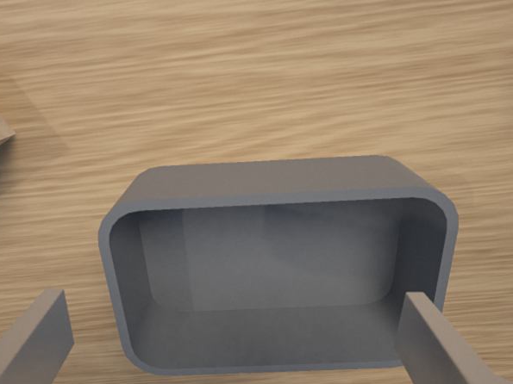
Question: How far must I translate sideways so my jaws align with the tray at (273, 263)? Round it. Reply in plain English.
Answer: For the tray: 2 centimeters to the right.

Question: How far must I translate sideways so my jaws align with the point at (379, 258)? Round it. Reply in plain English.
Answer: For the point at (379, 258): 9 centimeters to the right.

Question: How far must I translate sideways so my jaws align with the point at (316, 296)? Round it. Reply in plain English.
Answer: For the point at (316, 296): 5 centimeters to the right.

Question: How far must I translate sideways so my jaws align with the point at (331, 204)? Round it. Reply in plain English.
Answer: For the point at (331, 204): 5 centimeters to the right.

Question: If the gripper moves 6 centimeters in the direction it points, is it still short of the tray, or not? (Y/N)
Answer: Y

Question: In gripper-forward terms, how far away is the point at (331, 204) from the tips? Round it. Reply in plain English.
Answer: Still 10 centimeters.

